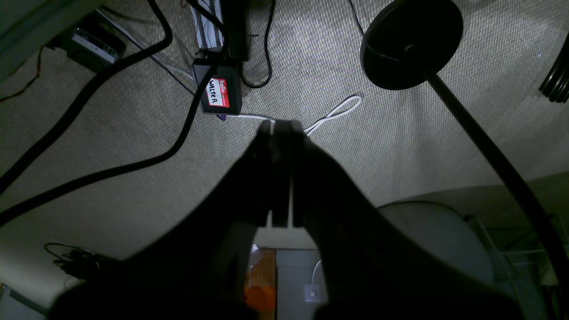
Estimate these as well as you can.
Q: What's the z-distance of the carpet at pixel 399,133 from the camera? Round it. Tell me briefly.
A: Looks like 31 in.
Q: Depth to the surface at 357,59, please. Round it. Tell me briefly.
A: Roughly 24 in.
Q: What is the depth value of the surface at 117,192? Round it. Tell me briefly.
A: 41 in.
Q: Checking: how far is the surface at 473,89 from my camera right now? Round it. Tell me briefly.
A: It's roughly 26 in from the lens.
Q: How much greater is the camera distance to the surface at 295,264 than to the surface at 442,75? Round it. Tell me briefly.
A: Around 31 in deeper.
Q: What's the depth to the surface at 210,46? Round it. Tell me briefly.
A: It's about 21 in away.
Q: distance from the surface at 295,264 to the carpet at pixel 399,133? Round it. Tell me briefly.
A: The distance is about 39 in.
